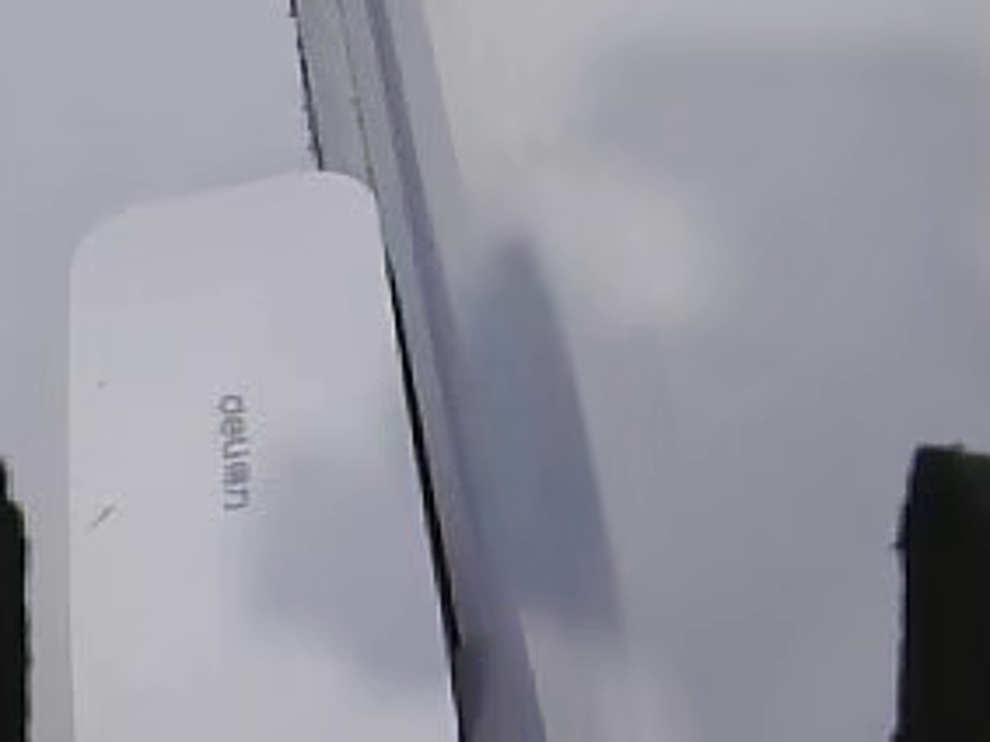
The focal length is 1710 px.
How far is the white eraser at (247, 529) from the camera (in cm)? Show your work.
Actual size: about 6.1 cm
Edges: (72, 552), (426, 507)
Size in the image = sqrt((426 - 72)^2 + (552 - 507)^2) = 357 px
Distance = focal length * actual size / size in the image = 1710 * 6.1 / 357 = 29.2 cm
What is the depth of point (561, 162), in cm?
38.1
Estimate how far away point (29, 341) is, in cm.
36.1
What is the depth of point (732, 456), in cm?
33.7
